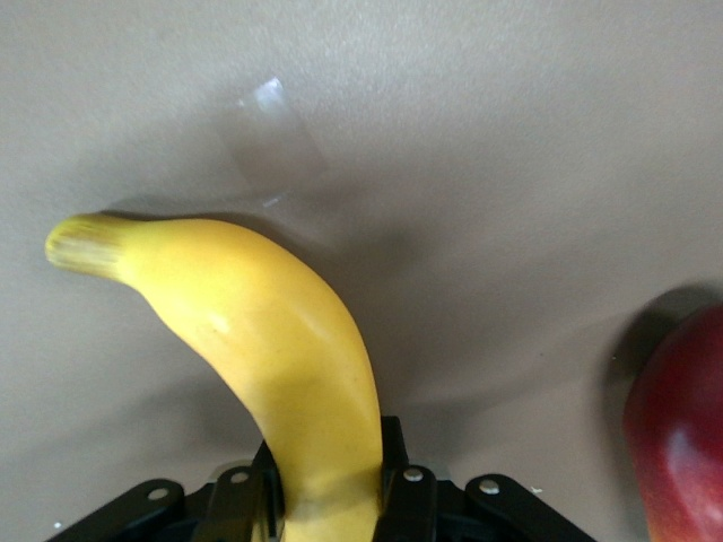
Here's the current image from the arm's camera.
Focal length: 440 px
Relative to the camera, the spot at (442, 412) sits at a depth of 0.163 meters.
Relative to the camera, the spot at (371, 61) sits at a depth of 0.123 meters.
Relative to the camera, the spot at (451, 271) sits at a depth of 0.145 meters.
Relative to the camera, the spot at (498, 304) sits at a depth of 0.151 meters.
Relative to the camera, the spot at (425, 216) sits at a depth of 0.139 meters.
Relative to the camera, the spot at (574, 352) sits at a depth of 0.159 meters.
